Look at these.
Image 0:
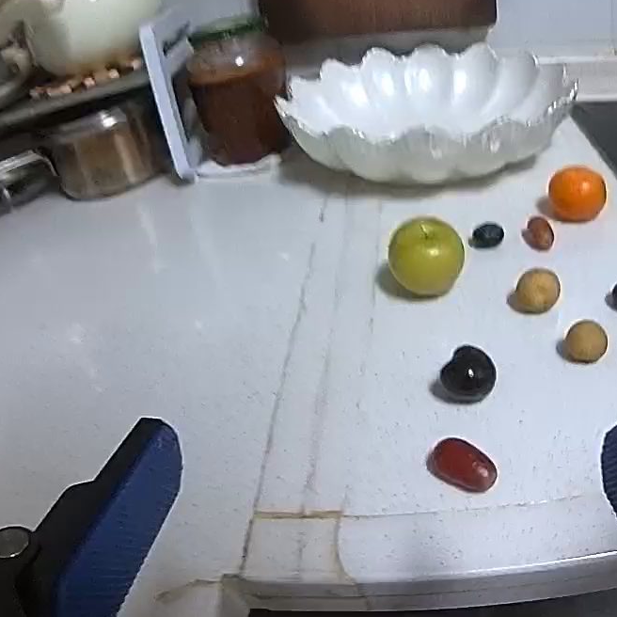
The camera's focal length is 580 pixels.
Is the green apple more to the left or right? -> Right.
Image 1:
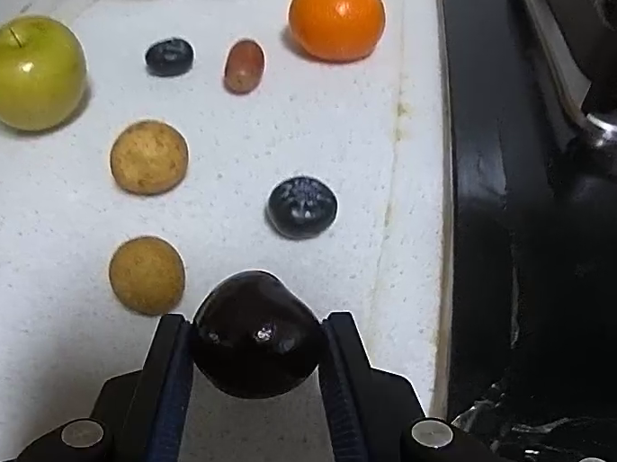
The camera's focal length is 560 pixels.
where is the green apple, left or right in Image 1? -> Left.
